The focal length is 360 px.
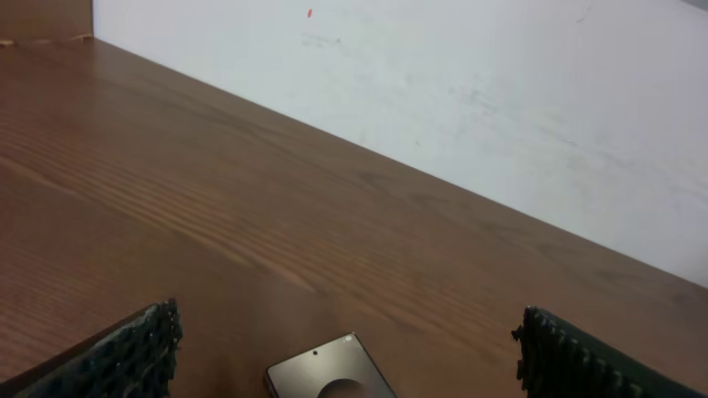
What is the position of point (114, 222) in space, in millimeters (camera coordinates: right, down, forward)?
(-207, 20, 304)

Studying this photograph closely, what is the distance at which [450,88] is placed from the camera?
0.561 metres

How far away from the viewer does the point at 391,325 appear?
0.319 m

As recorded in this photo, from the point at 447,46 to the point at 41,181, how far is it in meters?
0.514

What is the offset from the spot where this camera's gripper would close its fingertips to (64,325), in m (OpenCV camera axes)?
(-0.184, 0.046, 0.130)

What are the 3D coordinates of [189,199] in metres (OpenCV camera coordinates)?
(-0.169, 0.000, 0.362)

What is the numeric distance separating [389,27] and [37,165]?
46.0cm

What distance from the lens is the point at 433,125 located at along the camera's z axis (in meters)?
0.592

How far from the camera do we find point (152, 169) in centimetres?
37.9

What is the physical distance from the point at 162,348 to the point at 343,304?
0.244 m

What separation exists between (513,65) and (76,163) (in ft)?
1.848

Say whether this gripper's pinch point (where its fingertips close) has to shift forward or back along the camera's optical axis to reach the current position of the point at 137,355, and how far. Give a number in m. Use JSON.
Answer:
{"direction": "back", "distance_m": 0.019}

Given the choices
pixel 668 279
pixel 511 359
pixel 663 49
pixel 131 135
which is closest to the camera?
pixel 511 359

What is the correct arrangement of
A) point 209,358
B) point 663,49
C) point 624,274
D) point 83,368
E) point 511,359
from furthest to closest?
point 624,274 > point 663,49 > point 511,359 > point 209,358 > point 83,368

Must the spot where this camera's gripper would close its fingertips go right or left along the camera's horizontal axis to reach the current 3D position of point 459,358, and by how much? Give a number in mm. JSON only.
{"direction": "right", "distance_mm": 91}

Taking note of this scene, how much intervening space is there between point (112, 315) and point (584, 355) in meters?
0.275

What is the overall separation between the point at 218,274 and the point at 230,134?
0.262 metres

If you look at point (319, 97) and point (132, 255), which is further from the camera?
point (319, 97)

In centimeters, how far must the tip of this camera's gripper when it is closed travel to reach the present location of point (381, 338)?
22.5

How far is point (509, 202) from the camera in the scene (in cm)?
63.5

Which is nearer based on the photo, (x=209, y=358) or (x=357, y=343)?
(x=209, y=358)

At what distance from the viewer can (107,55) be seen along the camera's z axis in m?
0.569

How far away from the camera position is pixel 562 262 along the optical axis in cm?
53.4

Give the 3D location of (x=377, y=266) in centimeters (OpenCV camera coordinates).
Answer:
(2.2, 7.0, 37.8)

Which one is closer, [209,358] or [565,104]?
[209,358]

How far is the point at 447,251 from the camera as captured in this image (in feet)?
1.472

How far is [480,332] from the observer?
35.2cm
